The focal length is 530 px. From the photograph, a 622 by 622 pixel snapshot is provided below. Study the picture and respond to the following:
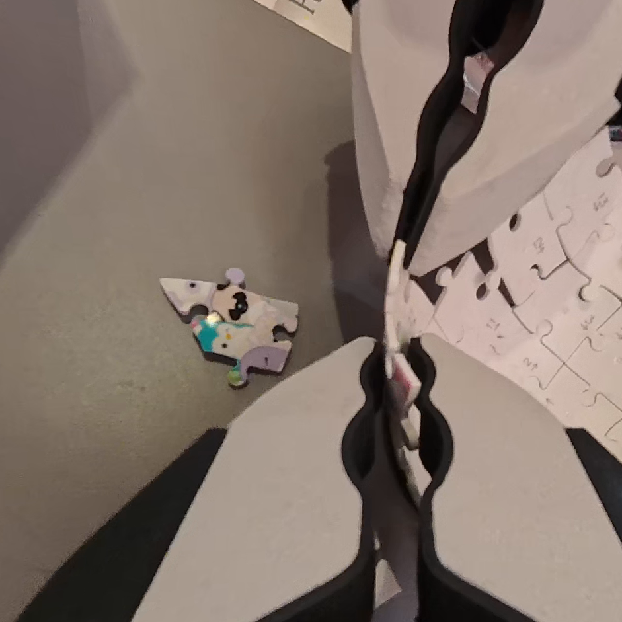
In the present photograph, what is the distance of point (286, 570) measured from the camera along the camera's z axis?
68 mm

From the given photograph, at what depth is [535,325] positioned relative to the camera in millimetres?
166

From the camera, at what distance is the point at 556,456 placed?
0.080 m

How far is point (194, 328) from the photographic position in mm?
163

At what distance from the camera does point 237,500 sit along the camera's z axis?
80 millimetres

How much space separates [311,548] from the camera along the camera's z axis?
7.0 cm

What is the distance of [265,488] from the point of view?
0.082 meters

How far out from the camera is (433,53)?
0.119 meters

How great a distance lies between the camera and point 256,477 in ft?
0.276
